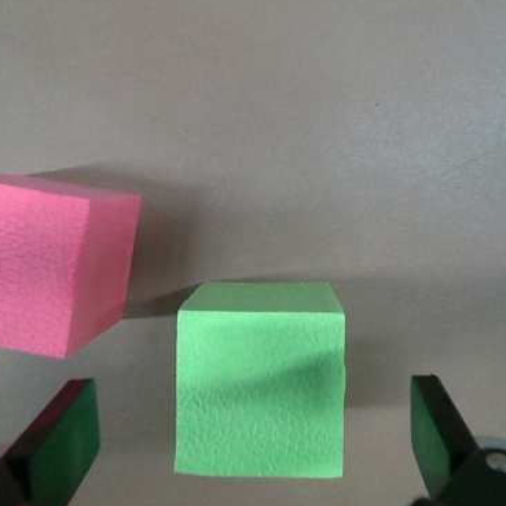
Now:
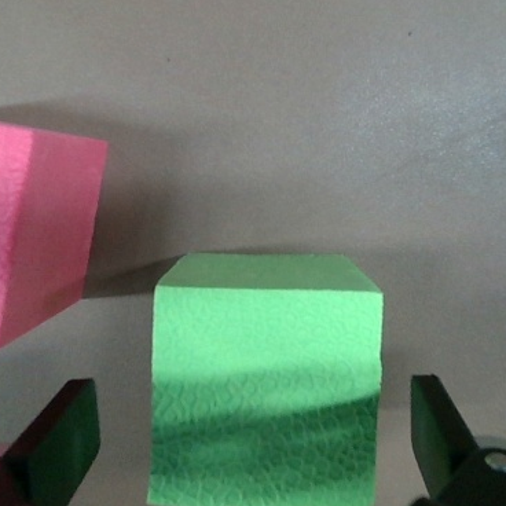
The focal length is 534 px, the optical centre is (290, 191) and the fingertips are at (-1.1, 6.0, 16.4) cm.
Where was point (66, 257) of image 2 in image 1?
[112, 288]
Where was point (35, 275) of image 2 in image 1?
[90, 302]
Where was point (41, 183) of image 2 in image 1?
[94, 234]
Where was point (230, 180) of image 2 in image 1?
[237, 224]
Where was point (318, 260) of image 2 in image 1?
[306, 287]
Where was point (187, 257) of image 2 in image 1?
[204, 286]
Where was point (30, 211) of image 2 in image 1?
[87, 255]
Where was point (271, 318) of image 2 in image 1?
[263, 333]
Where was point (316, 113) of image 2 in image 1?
[304, 169]
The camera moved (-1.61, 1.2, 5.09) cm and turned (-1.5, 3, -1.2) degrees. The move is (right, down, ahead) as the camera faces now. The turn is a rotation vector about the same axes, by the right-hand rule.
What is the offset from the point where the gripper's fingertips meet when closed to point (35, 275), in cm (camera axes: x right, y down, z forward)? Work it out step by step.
In image 1: (90, 302)
Lens distortion: small
Corrected for the turn = (90, 302) rotated by (1.5, -3, 1.2) degrees = (56, 285)
Parallax in x = 56 - 35 = 21 px
Pixels from centre = 56 - 290 = -234 px
Depth = (focal length * move right - pixels from centre * move ahead) / parallax = (534 * (-1.61) - (-234) * 5.09) / 21 = (-859.74 - (-1191.06)) / 21 = 331.32 / 21 = 15.8 cm
Right of the camera = (x - centre x) * depth / focal length = (35 - 290) * 15.8 / 534 = -7.5 cm
Down from the camera = (y - centre y) * depth / focal length = (275 - 191) * 15.8 / 534 = 2.5 cm
Offset = (right, down, depth) - fingertips = (-7.5, 2.5, 15.8) - (-1.1, 6.0, 16.4) = (-6.4, -3.5, -0.6) cm
Is that point where the fingertips would close? no
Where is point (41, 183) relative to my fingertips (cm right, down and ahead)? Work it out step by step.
In image 1: (94, 234)
Lens distortion: small
Corrected for the turn = (94, 234) rotated by (1.5, -3, 1.2) degrees = (61, 216)
Parallax in y = 216 - 183 = 33 px
Pixels from centre = 216 - 191 = 25 px
Depth = (focal length * move down - pixels from centre * move ahead) / parallax = (534 * 1.2 - 25 * 5.09) / 33 = (640.8 - 127.25) / 33 = 513.55 / 33 = 15.6 cm
Right of the camera = (x - centre x) * depth / focal length = (41 - 290) * 15.6 / 534 = -7.3 cm
Down from the camera = (y - centre y) * depth / focal length = (183 - 191) * 15.6 / 534 = -0.2 cm
Offset = (right, down, depth) - fingertips = (-7.3, -0.2, 15.6) - (-1.1, 6.0, 16.4) = (-6.2, -6.2, -0.8) cm
Is that point where the fingertips would close? no
